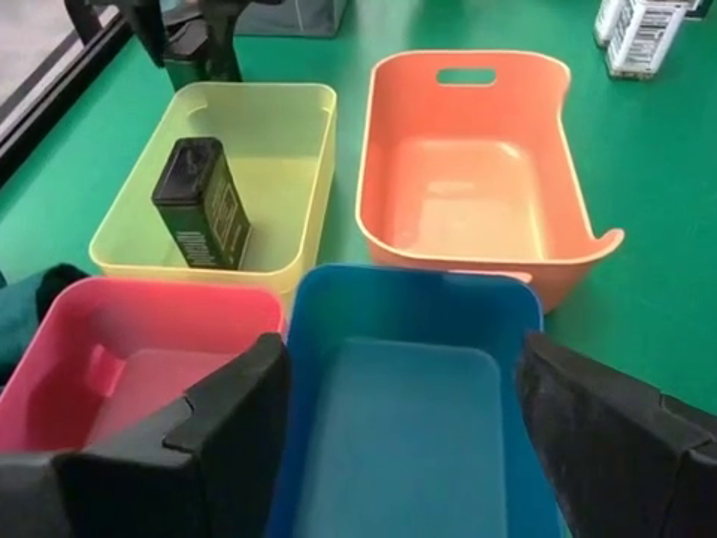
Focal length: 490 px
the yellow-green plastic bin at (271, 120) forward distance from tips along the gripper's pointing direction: 0.326 meters.
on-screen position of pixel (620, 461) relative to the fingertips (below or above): Below.
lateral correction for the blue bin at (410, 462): Right.
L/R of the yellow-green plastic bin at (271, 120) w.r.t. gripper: Left.
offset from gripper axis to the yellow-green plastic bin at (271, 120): 0.083 meters left, 0.039 meters up.
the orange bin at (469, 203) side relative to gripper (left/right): Right.
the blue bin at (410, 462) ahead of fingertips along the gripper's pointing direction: 0.116 meters.
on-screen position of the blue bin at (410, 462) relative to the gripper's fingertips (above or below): Below.
